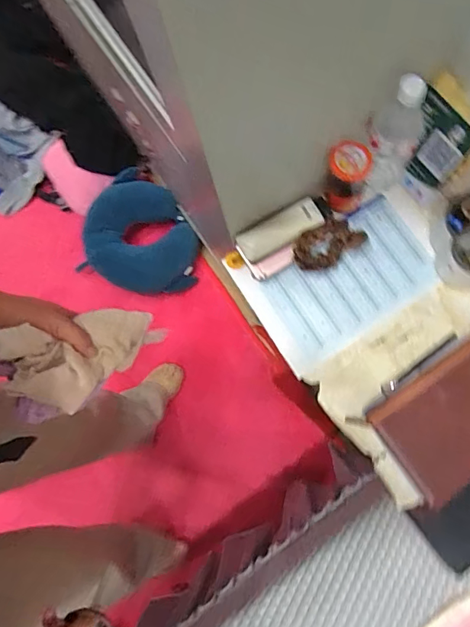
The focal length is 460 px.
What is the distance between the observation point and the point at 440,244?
675mm

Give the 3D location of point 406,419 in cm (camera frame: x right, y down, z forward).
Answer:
(24.0, 14.7, 61.8)

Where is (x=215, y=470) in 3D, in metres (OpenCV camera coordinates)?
(-0.044, 0.399, 1.200)

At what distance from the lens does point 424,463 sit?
60.5cm

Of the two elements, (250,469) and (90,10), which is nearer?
(90,10)

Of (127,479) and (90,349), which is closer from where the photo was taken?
(90,349)

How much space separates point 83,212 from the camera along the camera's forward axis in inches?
53.21

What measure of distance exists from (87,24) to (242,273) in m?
0.419

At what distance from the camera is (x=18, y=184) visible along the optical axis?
1397 mm

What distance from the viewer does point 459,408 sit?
23.77 inches

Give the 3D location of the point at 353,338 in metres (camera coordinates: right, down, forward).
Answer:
(0.182, 0.038, 0.682)

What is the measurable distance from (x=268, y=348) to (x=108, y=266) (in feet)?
1.613

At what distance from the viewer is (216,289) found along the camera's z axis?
50.73 inches

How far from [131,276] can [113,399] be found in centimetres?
35.6

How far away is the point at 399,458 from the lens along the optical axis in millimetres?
628

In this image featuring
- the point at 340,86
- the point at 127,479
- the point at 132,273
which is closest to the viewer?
the point at 340,86

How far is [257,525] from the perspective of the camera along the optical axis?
1.116 metres

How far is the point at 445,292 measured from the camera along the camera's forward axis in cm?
68.5

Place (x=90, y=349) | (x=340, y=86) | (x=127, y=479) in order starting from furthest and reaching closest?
(x=127, y=479)
(x=340, y=86)
(x=90, y=349)

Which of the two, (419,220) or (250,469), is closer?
(419,220)

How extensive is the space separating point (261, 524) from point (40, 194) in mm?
1108

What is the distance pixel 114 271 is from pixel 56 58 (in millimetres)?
572

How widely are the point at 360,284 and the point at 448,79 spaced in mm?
318
